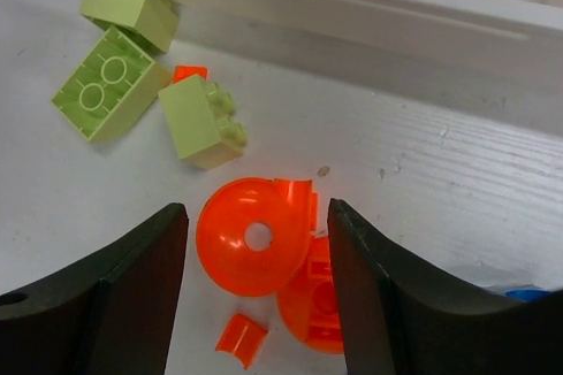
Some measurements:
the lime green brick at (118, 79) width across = 4.7cm.
